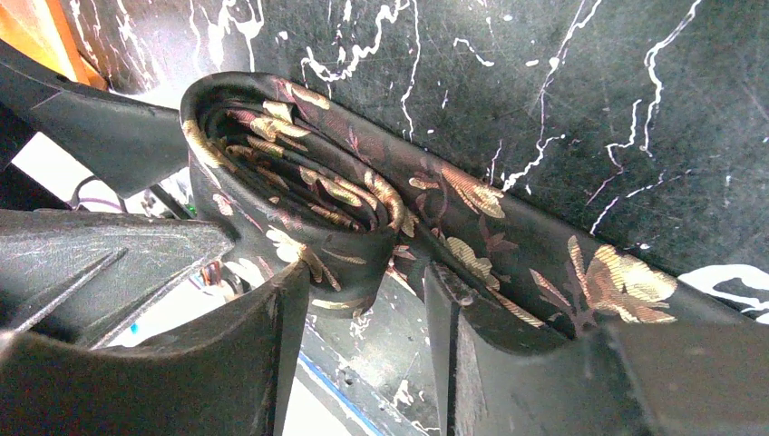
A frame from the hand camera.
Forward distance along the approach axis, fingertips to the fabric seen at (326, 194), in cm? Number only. 2.9
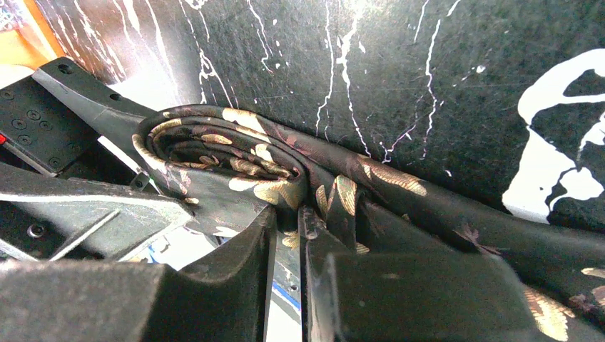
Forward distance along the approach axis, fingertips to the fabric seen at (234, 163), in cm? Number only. 2.4
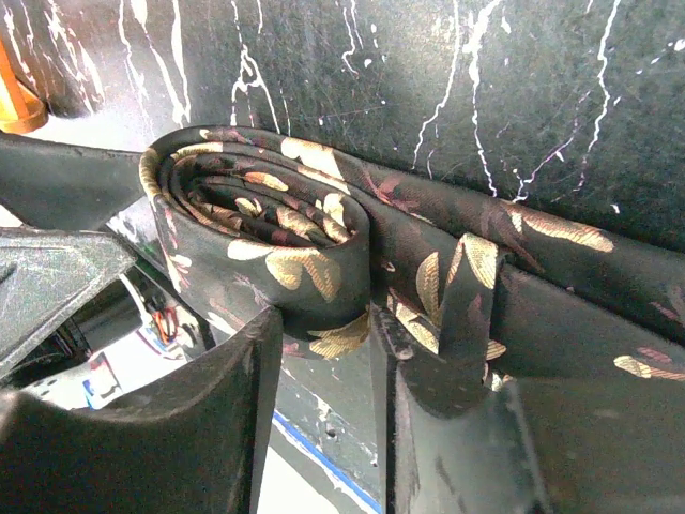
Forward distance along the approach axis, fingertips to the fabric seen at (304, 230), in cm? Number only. 2.5
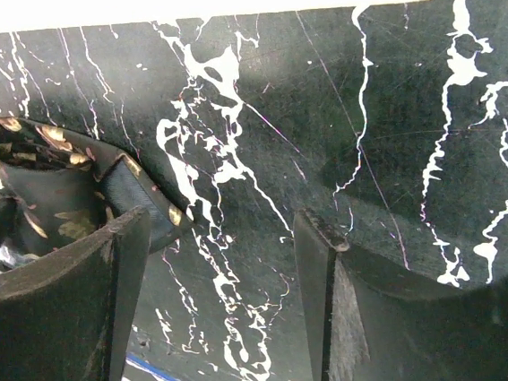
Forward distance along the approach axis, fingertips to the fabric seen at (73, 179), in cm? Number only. 5.7
